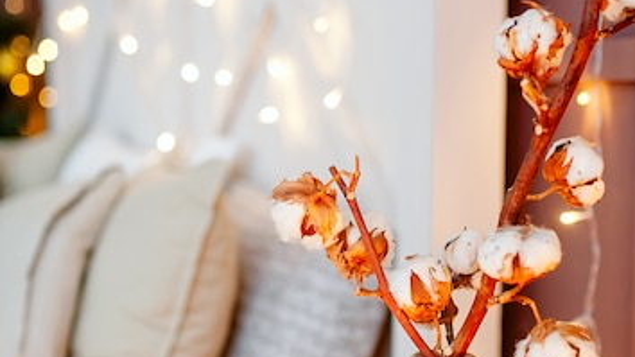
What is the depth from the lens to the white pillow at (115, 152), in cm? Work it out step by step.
Edges: (60, 170), (160, 160)
Actual size parallel to the image plane ~ 24.7 cm
Size in the image = sqrt((160 - 60)**2 + (170 - 160)**2) = 100 px
Focal length ~ 1070 px
Depth = focal length * actual size / size in the image = 1070 * 24.7 / 100 = 264.3 cm
